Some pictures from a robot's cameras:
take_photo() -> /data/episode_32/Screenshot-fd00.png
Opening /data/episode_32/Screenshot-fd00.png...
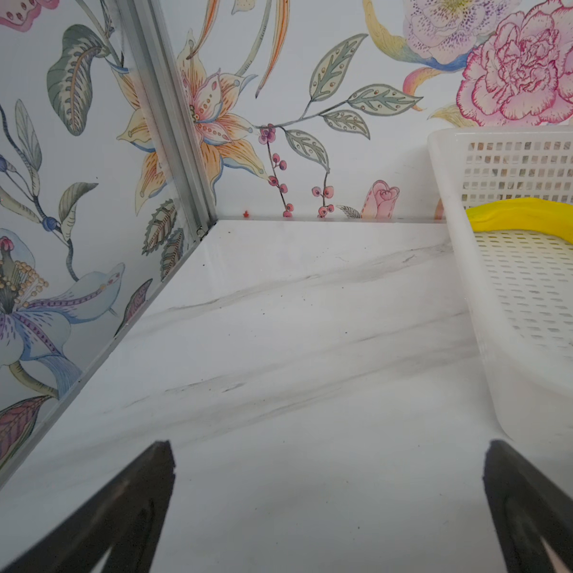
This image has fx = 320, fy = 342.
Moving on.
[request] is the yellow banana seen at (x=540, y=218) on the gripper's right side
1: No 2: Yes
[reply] 2
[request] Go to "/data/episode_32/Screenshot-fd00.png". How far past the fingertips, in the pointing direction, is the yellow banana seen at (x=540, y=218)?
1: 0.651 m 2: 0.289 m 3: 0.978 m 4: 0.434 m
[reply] 2
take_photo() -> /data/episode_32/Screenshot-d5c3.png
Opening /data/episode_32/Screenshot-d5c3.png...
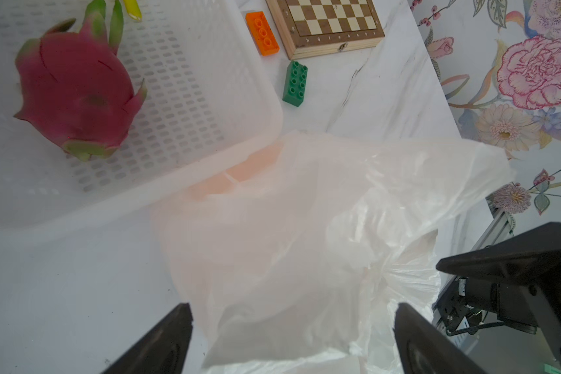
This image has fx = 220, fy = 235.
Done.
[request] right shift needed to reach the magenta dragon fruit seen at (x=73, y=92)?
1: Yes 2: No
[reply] 2
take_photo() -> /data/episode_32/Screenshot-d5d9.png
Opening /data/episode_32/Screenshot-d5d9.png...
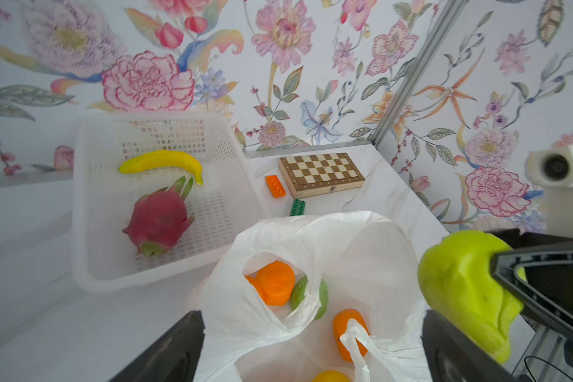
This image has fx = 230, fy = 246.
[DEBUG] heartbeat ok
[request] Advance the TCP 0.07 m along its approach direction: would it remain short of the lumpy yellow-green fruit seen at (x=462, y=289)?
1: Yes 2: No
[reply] 2
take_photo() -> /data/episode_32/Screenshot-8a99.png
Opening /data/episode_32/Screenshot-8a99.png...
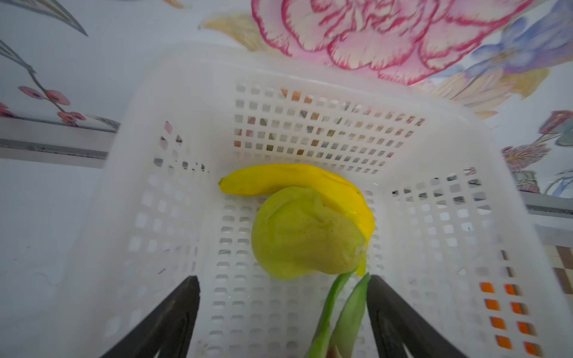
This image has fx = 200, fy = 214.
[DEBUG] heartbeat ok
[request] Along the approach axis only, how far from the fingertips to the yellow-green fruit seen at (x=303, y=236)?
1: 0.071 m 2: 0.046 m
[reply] 2
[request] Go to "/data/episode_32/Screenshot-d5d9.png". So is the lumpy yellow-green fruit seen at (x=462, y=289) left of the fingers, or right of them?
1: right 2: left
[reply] 1
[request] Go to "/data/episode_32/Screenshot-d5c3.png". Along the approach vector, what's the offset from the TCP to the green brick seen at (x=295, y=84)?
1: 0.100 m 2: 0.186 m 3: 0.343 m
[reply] 3
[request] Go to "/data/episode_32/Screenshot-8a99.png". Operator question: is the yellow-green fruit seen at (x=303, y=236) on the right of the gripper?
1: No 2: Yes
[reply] 2
